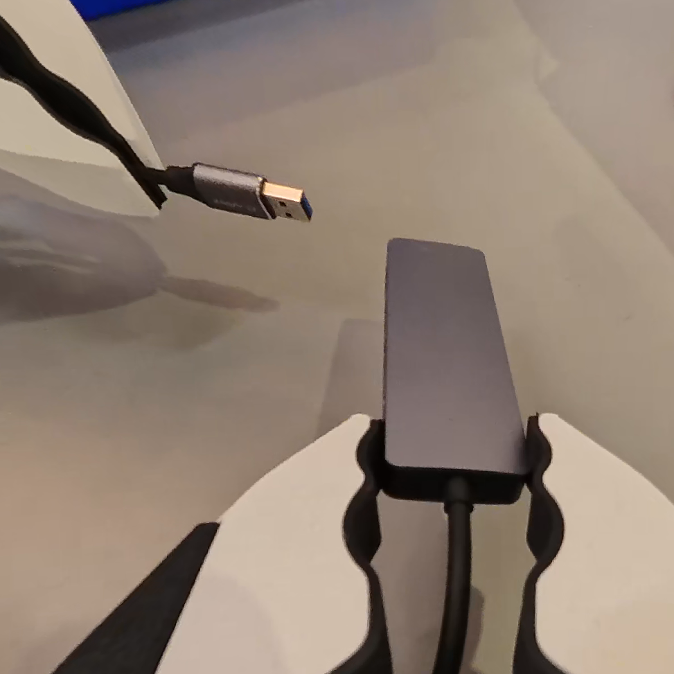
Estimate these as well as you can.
Camera distance of the spot at [68, 10]?

20.3 cm

Now find how far the spot at [30, 130] is from the spot at [60, 502].

11.3 cm

Which object, the spot at [411, 421] or the spot at [7, 509], has more distance to the camera?

the spot at [7, 509]

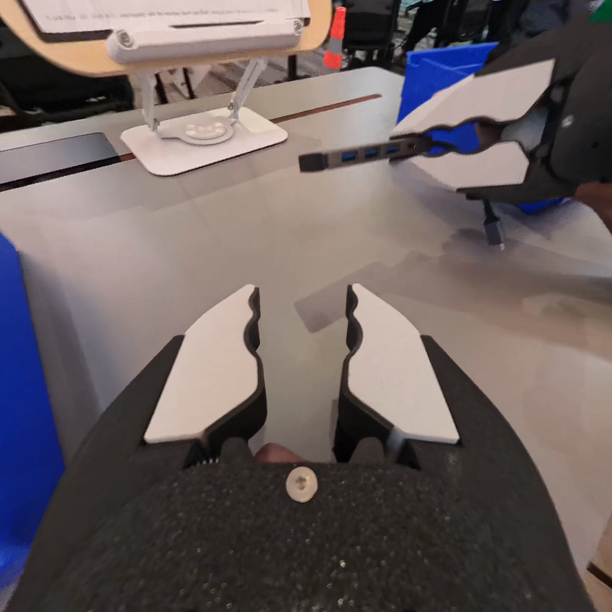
Camera distance of the spot at [601, 284]?

26.8 cm

Now find how far the spot at [140, 300] is from the spot at [313, 149].

34.3 cm

Which object, the spot at [570, 206] or the spot at [44, 309], has more distance to the camera?

the spot at [570, 206]

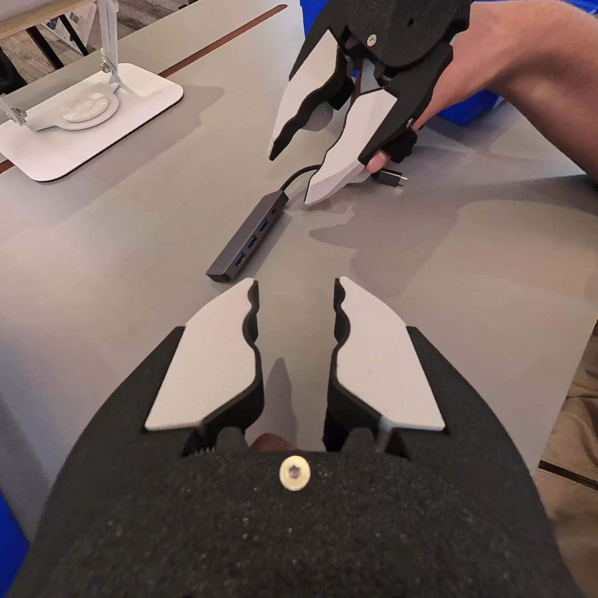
Camera distance of the spot at [44, 298]?

22.7 cm

Now find how far the spot at [95, 243] is from the spot at [289, 316].

21.2 cm

Which object, the spot at [94, 421] or the spot at [91, 285], has more distance to the camera?

the spot at [91, 285]

